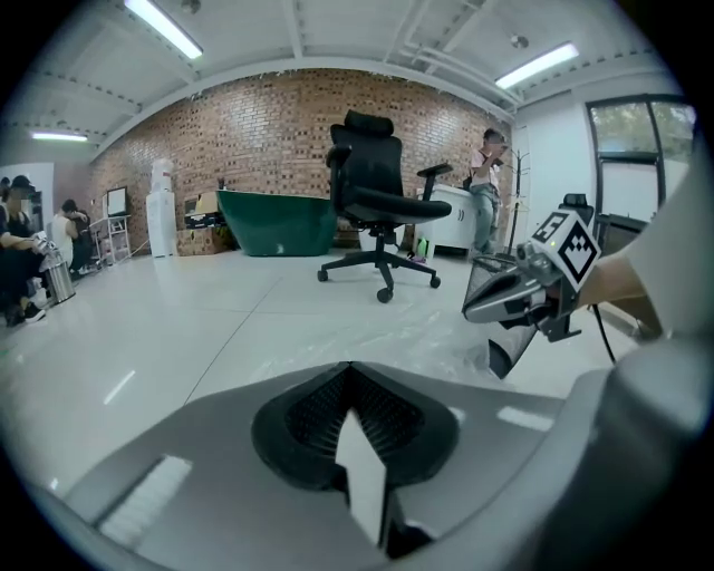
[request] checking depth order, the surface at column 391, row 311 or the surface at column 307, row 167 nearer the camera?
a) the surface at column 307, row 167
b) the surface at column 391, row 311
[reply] b
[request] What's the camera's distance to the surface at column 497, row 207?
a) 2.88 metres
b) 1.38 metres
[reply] b
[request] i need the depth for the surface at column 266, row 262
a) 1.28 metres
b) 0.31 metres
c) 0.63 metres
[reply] a
